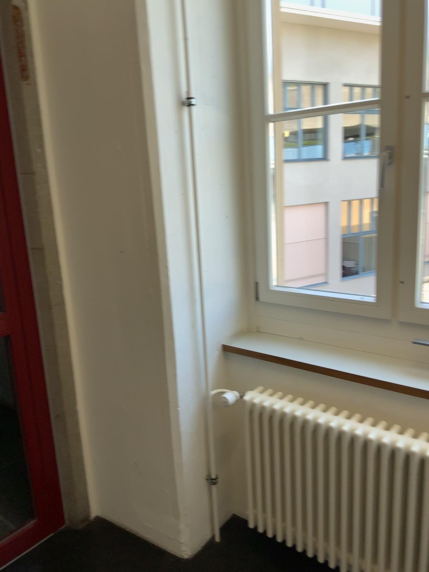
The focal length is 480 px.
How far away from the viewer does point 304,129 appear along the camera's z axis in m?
2.37

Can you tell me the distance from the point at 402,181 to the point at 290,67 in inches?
37.8

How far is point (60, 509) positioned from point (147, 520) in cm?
42

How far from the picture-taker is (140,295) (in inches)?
73.5

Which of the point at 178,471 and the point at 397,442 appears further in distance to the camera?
the point at 178,471

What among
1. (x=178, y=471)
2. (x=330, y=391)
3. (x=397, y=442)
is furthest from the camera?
(x=178, y=471)

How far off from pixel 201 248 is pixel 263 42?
2.82ft

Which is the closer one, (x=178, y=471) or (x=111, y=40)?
(x=111, y=40)

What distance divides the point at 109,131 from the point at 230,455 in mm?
1496

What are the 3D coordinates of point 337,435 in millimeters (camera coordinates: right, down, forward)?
(435, 548, 1670)

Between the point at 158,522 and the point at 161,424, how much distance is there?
1.65 ft

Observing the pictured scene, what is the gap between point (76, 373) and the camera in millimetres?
2160

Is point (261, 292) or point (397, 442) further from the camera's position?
point (261, 292)

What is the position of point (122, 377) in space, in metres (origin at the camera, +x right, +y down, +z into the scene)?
(-0.39, 0.42, 2.04)

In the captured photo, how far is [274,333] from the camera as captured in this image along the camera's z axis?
2.16 metres

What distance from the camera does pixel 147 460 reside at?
2.06 metres

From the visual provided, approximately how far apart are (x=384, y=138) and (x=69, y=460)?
1924 mm

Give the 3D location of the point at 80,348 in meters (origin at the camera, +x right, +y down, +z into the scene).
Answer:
(-0.60, 0.31, 2.15)

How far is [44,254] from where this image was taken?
2010 millimetres

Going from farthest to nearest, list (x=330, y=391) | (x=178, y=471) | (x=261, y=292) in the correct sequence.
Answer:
(x=261, y=292) > (x=178, y=471) > (x=330, y=391)

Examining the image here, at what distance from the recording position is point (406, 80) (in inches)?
62.3

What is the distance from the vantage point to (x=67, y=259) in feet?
6.73

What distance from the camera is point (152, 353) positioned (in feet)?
6.21
